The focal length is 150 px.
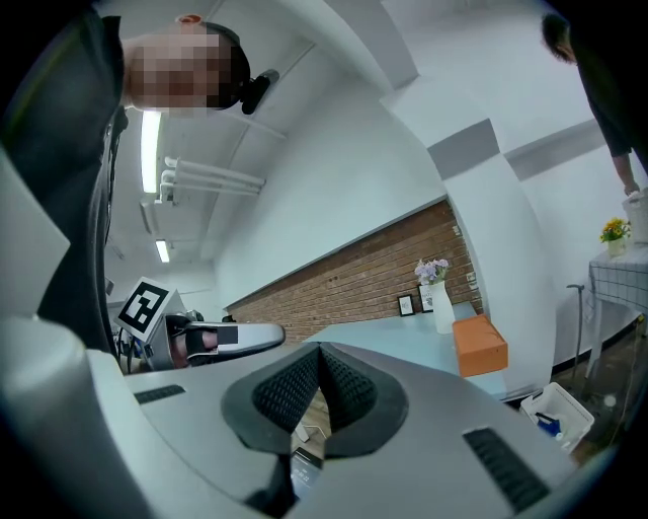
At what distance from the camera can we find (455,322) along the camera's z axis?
470 mm

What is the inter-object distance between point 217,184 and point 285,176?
1066 millimetres

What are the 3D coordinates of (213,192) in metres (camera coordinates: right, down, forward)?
(-1.835, -1.254, 2.137)

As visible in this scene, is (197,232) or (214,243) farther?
(214,243)

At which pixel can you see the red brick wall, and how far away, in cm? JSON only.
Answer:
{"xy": [345, 273], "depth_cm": 138.0}

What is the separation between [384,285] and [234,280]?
9.915ft

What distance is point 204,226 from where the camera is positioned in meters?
2.860

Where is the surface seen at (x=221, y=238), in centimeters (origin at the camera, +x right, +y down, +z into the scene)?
(-258.1, -70.2, 351.7)

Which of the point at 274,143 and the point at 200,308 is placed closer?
the point at 274,143

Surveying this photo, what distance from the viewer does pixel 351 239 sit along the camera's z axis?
1161 millimetres

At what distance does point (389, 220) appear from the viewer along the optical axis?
37.75 inches

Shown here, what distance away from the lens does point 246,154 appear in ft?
5.583

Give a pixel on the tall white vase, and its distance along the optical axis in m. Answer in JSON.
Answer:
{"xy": [438, 307], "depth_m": 0.587}

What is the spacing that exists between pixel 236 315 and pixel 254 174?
340.1cm

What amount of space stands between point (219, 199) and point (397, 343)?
316.6 centimetres

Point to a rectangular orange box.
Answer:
(479, 346)

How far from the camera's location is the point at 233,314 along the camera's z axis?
12.678 feet

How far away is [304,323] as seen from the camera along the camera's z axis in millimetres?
1817

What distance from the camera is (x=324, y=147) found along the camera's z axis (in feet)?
4.081

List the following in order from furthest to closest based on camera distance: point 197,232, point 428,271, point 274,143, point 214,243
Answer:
point 214,243 → point 197,232 → point 274,143 → point 428,271
